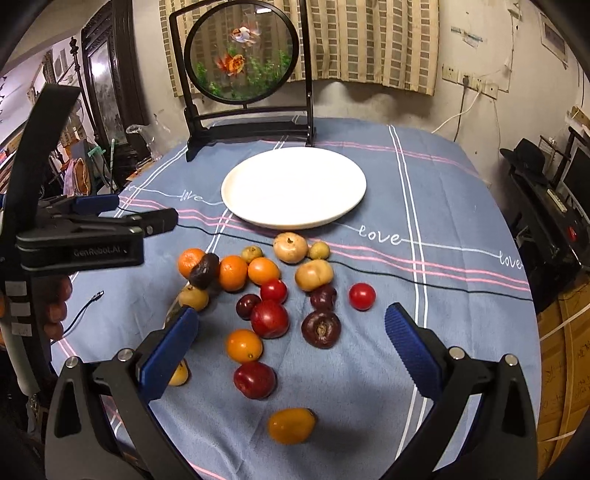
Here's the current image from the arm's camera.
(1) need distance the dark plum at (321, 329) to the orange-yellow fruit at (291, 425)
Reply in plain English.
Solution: Close to 104mm.
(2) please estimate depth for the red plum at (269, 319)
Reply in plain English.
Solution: 219mm.
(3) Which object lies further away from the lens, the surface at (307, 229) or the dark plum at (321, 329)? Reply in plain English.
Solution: The surface at (307, 229), it's more distant.
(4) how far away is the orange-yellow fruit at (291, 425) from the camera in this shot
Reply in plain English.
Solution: Roughly 149mm from the viewpoint.
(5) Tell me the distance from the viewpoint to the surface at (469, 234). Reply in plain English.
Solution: I'd estimate 294mm.
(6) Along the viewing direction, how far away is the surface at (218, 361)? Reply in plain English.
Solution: I'd estimate 218mm.
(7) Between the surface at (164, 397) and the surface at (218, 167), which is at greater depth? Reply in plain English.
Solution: Probably the surface at (218, 167).
